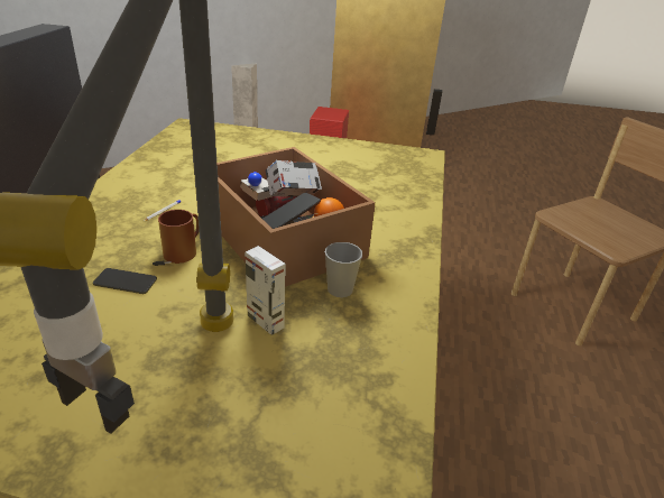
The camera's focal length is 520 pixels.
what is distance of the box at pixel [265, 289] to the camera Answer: 1.07 meters
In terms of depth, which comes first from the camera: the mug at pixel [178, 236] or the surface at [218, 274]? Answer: The surface at [218, 274]
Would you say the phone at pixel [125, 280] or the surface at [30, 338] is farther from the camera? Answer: The phone at pixel [125, 280]
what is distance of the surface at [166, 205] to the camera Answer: 1.56 meters
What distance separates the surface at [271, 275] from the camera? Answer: 1.03 meters
